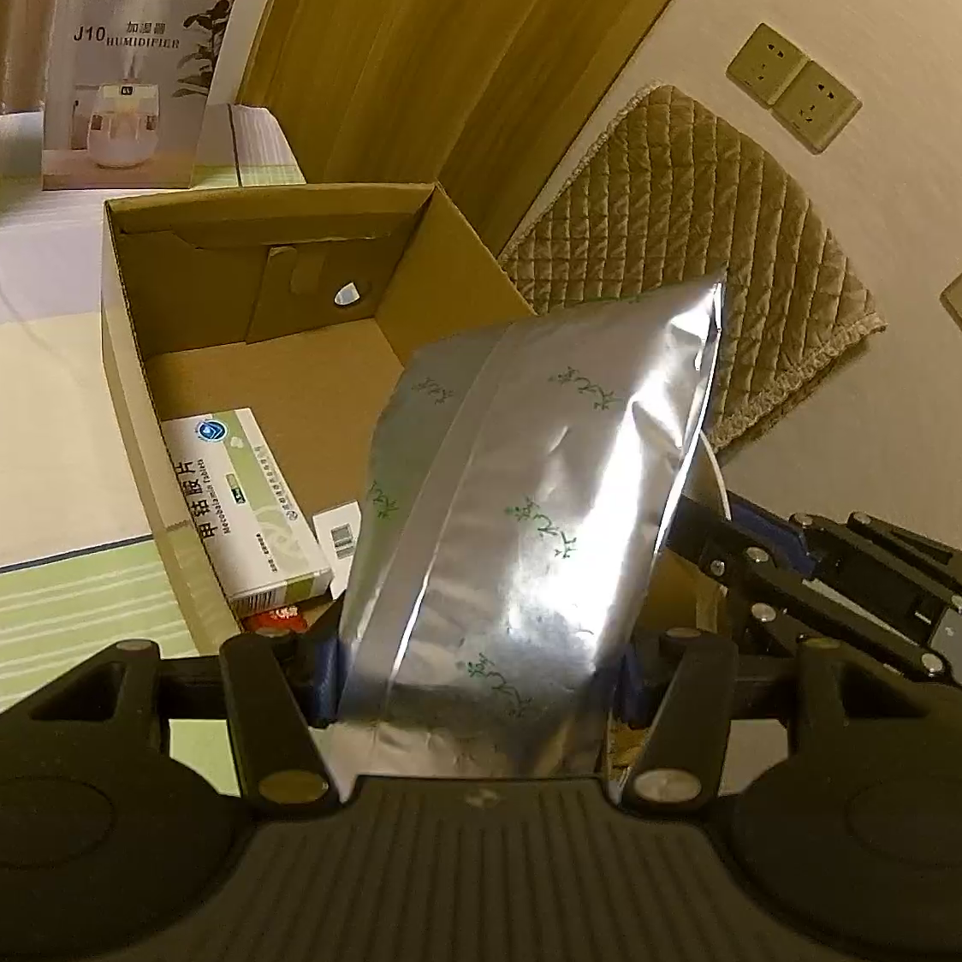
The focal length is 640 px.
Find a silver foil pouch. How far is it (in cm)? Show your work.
Position in the image: (528, 450)
Edge pixels: (363, 508), (655, 558)
Span in the image = √((655 - 363)² + (558 - 508)²) = 296 px
Real span ≈ 6.0 cm
Distance from the camera = focal length · real span / span in the image = 640 · 6.0 / 296 = 13.0 cm
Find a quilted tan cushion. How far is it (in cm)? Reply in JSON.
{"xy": [675, 195], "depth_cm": 70.3}
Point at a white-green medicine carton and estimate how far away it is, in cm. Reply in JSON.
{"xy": [267, 559], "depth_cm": 29.5}
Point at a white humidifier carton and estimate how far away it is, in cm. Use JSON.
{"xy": [139, 26], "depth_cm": 32.5}
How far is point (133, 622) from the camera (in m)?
0.289
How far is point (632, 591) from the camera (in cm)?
11.4
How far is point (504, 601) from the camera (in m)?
0.114
